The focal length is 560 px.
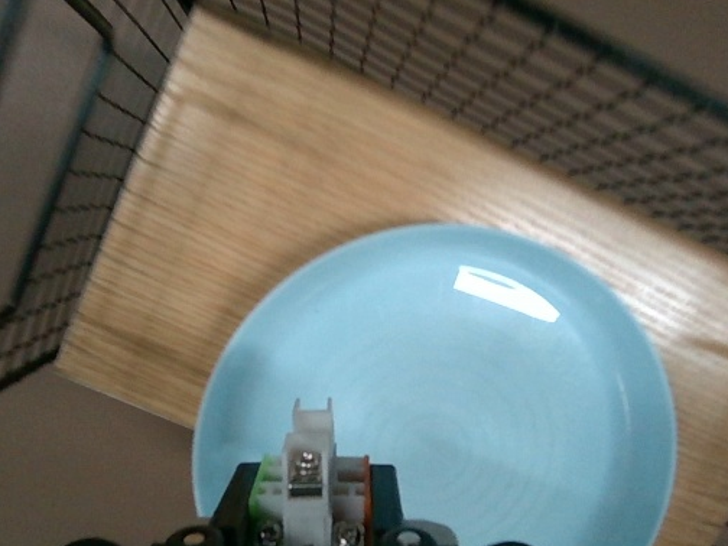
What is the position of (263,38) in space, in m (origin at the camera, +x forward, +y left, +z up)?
(0.207, 0.036, 0.085)

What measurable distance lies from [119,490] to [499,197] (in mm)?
331

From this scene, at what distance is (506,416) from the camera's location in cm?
22.4

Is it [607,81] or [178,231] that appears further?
[178,231]

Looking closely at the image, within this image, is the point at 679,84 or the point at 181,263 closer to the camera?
the point at 679,84

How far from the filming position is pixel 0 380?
0.632ft

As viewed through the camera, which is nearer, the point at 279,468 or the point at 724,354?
the point at 279,468

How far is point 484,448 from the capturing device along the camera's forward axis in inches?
8.86

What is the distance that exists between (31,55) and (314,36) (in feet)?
0.806

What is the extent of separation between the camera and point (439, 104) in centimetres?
21.0

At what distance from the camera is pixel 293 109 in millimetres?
210

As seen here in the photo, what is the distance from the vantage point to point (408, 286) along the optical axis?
215mm

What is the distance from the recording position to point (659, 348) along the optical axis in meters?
0.231

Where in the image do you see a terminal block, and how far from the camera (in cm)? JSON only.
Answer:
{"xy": [306, 509], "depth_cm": 13.0}

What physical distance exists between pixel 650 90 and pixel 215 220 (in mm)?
147

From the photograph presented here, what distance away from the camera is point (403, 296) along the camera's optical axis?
0.706 ft

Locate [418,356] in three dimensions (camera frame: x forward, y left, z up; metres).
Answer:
(0.219, -0.021, -0.033)

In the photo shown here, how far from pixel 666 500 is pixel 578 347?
70 mm
